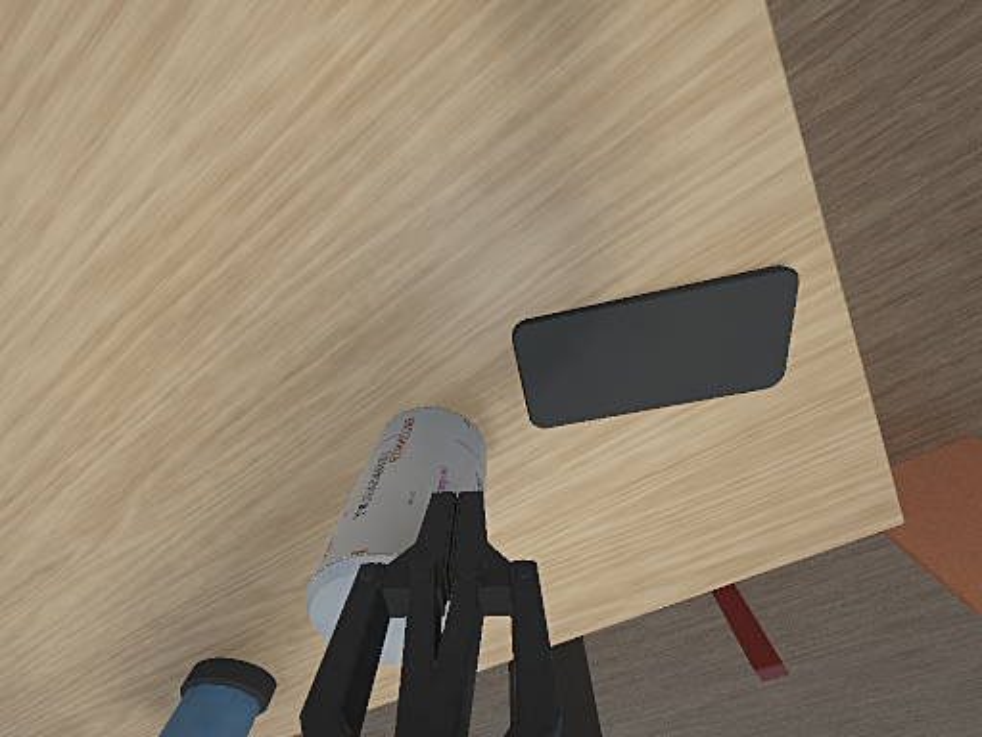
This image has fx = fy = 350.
Tell me how far the end effector's fingertips are from the can. Answer in cm. Return JSON.
=> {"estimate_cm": 3.8}
Does pixel 520,315 appear on the left or right relative to the tool tip? Return JSON.
=> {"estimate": "right"}
What three-part shift, in the hand's frame, reaches the phone in cm? Return JSON. Use signs: + is right and down and forward.
=> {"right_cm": 10.6, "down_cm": -2.4, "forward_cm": 9.1}
Which side of the fingers is pixel 50,87 on, and how far over in cm? Return JSON. Positive means right.
=> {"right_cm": -18.4}
